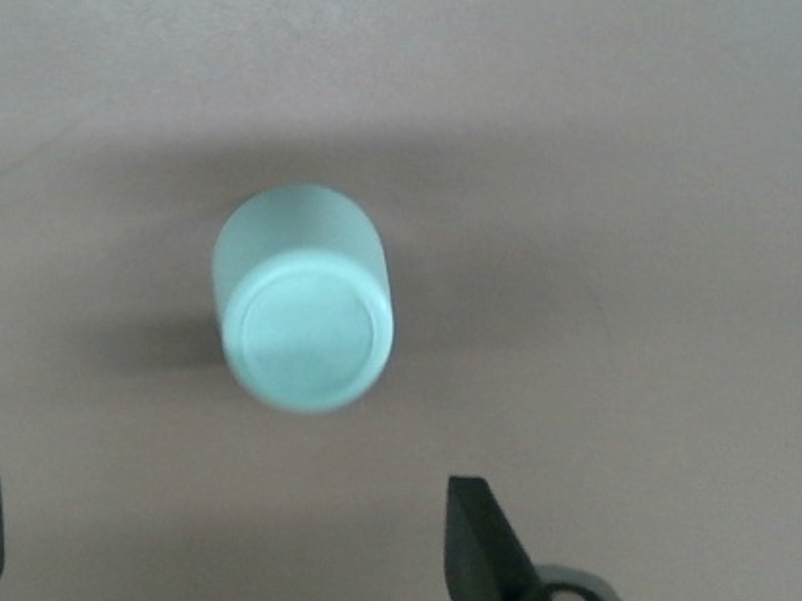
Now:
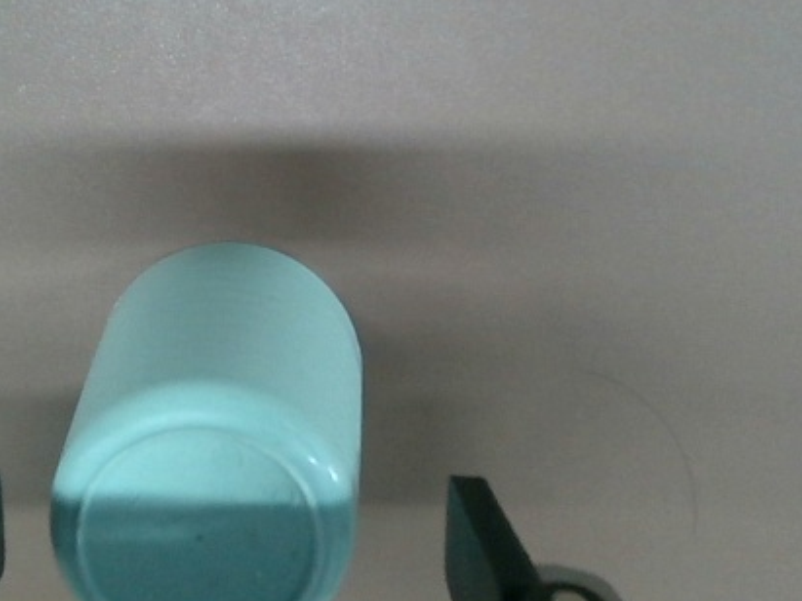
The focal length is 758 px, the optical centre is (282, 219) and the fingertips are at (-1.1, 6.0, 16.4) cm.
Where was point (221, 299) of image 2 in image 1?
[300, 209]
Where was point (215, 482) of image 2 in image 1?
[315, 302]
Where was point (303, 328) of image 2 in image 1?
[355, 225]
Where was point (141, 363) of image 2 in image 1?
[259, 246]
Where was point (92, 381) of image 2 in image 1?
[220, 269]
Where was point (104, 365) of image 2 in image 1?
[226, 258]
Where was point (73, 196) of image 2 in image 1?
[190, 159]
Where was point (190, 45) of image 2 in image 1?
[263, 58]
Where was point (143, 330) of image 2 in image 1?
[255, 233]
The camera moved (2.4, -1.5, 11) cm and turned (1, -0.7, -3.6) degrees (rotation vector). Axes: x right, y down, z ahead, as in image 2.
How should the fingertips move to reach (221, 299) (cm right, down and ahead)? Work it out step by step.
Same point in image 1: (300, 209)
Lens distortion: small
Corrected for the turn = (300, 209) rotated by (-1, 0.7, 3.6) degrees = (309, 224)
Disparity in x = 309 - 221 = 88 px
Pixels from centre = 309 - 282 = 27 px
Depth = (focal length × move right - pixels from centre × move ahead) / disparity = (758 × 2.4 - 27 × 11) / 88 = (1819.2 - 297) / 88 = 1522.2 / 88 = 17.3 cm
Right of the camera = (x - centre x) × depth / focal length = (221 - 282) × 17.3 / 758 = -1.4 cm
Down from the camera = (y - centre y) × depth / focal length = (299 - 219) × 17.3 / 758 = 1.8 cm
From the fingertips = (right, down, depth) - fingertips = (-1.4, 1.8, 17.3) - (-1.1, 6.0, 16.4) = (-0.3, -4.2, 0.9) cm
Between the fingers? no
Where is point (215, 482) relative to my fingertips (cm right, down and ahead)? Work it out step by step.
Same point in image 1: (315, 302)
Lens distortion: small
Corrected for the turn = (315, 302) rotated by (-1, 0.7, 3.6) degrees = (319, 318)
Disparity in y = 318 - 482 = -164 px
Pixels from centre = 318 - 219 = 99 px
Depth = (focal length × move down - pixels from centre × move ahead) / disparity = (758 × (-1.5) - 99 × 11) / (-164) = (-1137 - 1089) / (-164) = -2226 / (-164) = 13.6 cm
Right of the camera = (x - centre x) × depth / focal length = (215 - 282) × 13.6 / 758 = -1.2 cm
Down from the camera = (y - centre y) × depth / focal length = (482 - 219) × 13.6 / 758 = 4.7 cm
From the fingertips = (right, down, depth) - fingertips = (-1.2, 4.7, 13.6) - (-1.1, 6.0, 16.4) = (-0.1, -1.3, -2.8) cm
Between the fingers? maybe
